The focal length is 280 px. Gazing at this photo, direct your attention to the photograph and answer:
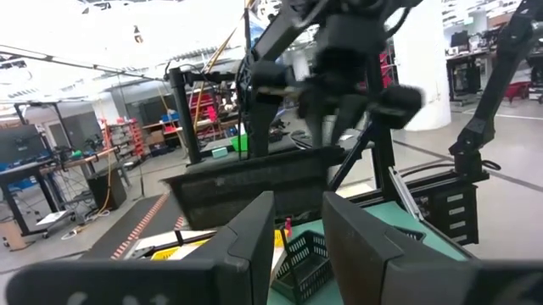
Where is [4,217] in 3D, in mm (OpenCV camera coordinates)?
(-3457, 800, 3499)

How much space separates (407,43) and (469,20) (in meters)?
1.47

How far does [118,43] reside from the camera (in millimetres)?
4419

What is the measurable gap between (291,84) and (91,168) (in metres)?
4.70

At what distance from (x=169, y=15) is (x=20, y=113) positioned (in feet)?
8.70

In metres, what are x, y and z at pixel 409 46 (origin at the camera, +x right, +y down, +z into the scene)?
(1.779, -1.434, 3.586)

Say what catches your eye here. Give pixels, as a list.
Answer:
- black basket (255,191)

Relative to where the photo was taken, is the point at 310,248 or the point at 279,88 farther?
the point at 310,248

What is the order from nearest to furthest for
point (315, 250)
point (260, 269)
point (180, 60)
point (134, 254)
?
1. point (260, 269)
2. point (315, 250)
3. point (134, 254)
4. point (180, 60)

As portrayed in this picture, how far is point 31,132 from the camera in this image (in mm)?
3542

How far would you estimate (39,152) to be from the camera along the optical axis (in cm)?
359.7

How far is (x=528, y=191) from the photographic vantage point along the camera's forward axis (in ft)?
6.64

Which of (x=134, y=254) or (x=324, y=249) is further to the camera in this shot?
(x=134, y=254)

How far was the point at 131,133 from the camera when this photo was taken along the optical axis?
15.929 feet

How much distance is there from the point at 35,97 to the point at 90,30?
134.0cm

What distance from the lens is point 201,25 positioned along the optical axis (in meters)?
4.49

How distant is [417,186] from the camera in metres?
0.78

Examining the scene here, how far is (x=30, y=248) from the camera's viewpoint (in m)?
3.16
